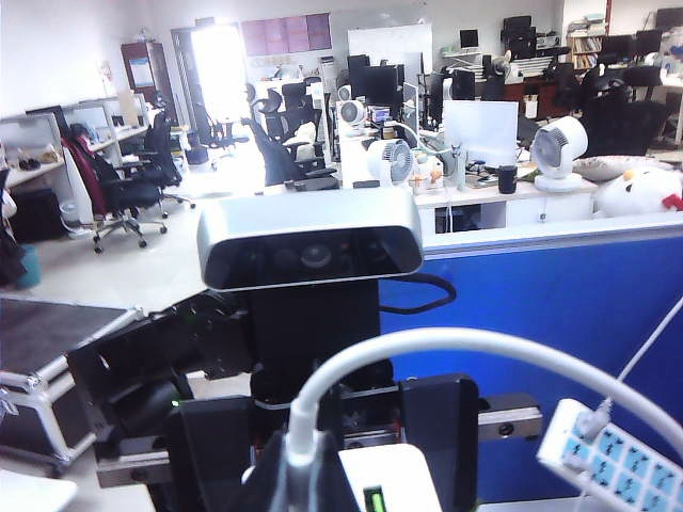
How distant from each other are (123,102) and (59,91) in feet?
1.643

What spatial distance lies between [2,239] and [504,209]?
2.993 metres

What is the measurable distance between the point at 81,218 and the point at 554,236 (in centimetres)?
404.2

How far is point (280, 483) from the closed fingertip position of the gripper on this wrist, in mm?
14

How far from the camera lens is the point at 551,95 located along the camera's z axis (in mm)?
4405

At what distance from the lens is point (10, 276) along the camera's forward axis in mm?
3136

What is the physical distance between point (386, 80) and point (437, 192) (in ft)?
5.579

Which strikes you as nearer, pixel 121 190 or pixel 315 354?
pixel 315 354

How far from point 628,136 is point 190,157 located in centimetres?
386.8

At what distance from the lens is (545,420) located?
27.89 inches

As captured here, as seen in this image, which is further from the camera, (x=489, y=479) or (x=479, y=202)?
(x=479, y=202)

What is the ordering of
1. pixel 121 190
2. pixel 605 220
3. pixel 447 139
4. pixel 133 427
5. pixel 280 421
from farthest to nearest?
pixel 121 190, pixel 447 139, pixel 605 220, pixel 133 427, pixel 280 421

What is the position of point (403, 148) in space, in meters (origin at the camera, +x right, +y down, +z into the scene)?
(0.259, -0.488, 2.237)

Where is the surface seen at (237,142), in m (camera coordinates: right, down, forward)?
(-1.132, -1.152, 4.991)

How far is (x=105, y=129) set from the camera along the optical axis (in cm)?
416.0

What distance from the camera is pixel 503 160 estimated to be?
7.631 feet

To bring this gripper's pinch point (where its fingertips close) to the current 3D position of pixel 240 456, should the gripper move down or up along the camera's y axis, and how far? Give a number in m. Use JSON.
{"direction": "down", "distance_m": 0.039}

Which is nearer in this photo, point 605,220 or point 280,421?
point 280,421

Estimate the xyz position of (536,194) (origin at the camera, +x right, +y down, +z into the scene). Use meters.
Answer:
(0.826, -0.262, 2.133)

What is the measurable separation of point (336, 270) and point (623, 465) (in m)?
0.673

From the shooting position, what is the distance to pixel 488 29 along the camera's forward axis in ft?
16.056

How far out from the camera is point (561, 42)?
15.852ft

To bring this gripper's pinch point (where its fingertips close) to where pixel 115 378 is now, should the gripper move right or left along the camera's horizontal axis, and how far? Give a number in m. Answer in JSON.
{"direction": "left", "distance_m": 0.211}

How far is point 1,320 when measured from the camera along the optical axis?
6.757 ft

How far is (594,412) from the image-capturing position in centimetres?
67.5

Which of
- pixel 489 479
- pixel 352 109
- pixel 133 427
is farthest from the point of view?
pixel 352 109

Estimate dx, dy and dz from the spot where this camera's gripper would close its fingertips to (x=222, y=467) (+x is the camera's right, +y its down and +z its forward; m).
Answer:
(-0.038, 0.043, 0.087)
